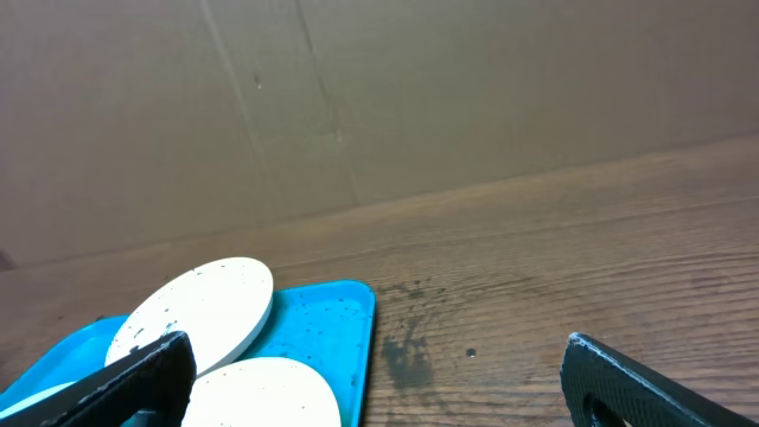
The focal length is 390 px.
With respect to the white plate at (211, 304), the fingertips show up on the right side of the frame.
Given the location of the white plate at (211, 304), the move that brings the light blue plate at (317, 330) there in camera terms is 5.5 inches to the left, 0.3 inches up and 3.0 inches forward.
